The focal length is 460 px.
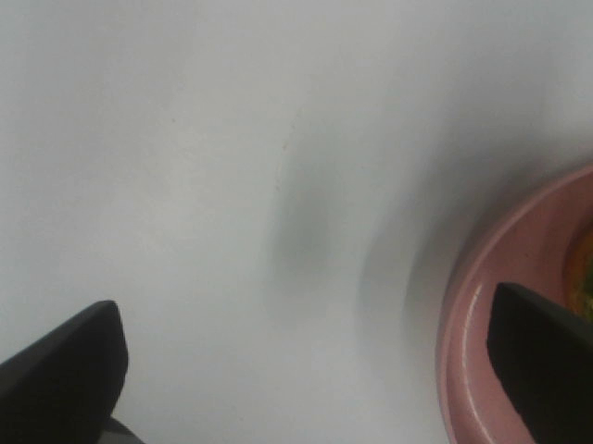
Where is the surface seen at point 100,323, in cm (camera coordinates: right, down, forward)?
(-4.4, 2.6, 10.4)

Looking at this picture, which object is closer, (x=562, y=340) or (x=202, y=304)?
(x=562, y=340)

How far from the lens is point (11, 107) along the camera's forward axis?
0.23 metres

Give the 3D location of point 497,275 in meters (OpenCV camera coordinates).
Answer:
(0.102, 0.036, 0.239)

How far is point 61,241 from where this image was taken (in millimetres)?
239

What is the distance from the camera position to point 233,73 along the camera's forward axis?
0.766 ft

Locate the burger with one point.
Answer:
(584, 274)

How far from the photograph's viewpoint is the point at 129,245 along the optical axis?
0.24m

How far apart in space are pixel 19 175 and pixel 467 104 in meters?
0.23

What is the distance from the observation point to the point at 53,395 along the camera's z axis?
0.09 meters

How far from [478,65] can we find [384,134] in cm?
5.8

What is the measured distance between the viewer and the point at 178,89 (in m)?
0.23

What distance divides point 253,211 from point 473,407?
153mm

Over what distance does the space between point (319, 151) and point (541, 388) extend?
161mm

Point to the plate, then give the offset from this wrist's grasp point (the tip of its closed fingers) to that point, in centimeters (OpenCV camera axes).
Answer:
(520, 232), offset (11.1, -1.7, 11.3)

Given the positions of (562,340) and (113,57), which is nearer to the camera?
(562,340)

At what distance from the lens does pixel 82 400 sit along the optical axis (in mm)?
98

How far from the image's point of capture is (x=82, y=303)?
0.331ft

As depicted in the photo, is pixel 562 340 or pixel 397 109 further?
pixel 397 109
